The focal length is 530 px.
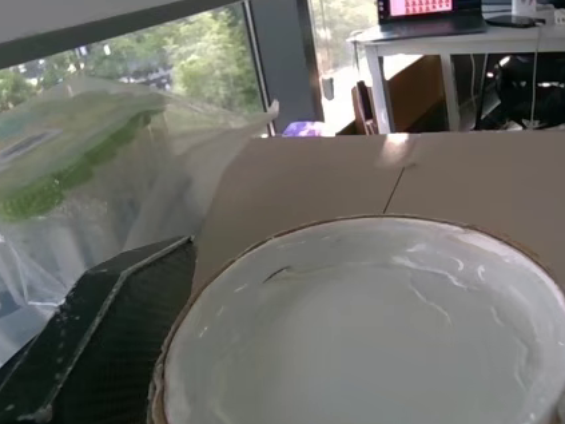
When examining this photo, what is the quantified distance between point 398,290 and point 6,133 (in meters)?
0.370

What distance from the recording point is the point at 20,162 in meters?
0.317

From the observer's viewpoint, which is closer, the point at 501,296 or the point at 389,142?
the point at 501,296

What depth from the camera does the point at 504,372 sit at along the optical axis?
0.209 feet

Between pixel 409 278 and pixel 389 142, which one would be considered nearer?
pixel 409 278

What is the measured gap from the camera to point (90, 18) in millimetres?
896

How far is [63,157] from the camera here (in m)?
0.334

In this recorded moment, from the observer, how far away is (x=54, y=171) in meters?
0.318

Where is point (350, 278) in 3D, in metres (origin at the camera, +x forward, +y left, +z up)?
(0.084, -0.011, -0.011)

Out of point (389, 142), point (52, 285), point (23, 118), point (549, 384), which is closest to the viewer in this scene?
point (549, 384)

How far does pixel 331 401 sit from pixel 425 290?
23mm

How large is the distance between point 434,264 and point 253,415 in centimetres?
3.6

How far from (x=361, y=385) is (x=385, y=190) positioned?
43.2 centimetres

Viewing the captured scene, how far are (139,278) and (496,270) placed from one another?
5.4 centimetres

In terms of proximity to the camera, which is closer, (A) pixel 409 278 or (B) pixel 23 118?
(A) pixel 409 278

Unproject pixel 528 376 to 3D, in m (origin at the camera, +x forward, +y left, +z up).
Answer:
(0.062, -0.031, -0.021)

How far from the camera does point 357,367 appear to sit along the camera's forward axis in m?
0.071

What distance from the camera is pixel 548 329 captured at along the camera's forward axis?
6.5 cm

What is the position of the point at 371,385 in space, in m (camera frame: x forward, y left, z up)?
(0.068, -0.012, -0.023)

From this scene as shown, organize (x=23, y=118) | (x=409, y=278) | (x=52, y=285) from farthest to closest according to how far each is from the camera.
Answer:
(x=23, y=118) → (x=52, y=285) → (x=409, y=278)

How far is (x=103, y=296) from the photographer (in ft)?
0.240

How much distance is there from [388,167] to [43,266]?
34.6 cm

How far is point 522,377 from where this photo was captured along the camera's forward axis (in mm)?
62
